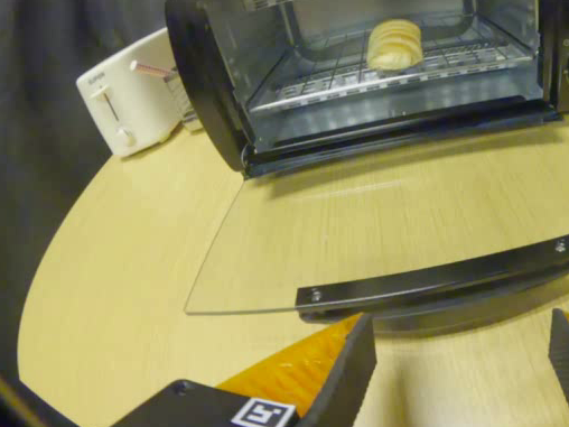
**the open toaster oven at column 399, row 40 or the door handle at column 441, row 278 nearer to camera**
I'd say the door handle.

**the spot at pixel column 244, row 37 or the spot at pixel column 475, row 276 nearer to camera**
I'd say the spot at pixel column 475, row 276.

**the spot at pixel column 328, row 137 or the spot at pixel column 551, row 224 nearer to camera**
I'd say the spot at pixel column 551, row 224.

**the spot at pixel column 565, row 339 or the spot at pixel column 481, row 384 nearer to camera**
I'd say the spot at pixel column 565, row 339.

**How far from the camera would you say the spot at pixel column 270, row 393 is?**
Its depth is about 0.100 metres.

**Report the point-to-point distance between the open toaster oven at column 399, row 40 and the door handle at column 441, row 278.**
The distance is about 0.216 metres.

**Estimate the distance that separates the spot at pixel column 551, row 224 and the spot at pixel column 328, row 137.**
roughly 0.194 metres

